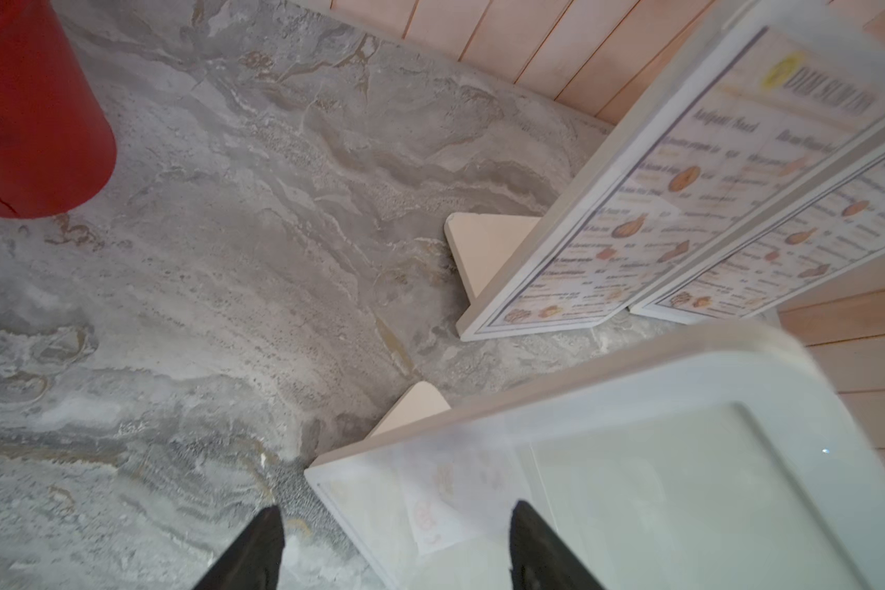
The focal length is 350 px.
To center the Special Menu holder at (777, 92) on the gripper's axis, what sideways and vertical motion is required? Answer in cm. 15.9 cm right, 10.1 cm up
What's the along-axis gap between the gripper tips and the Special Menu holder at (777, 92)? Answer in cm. 10.7 cm
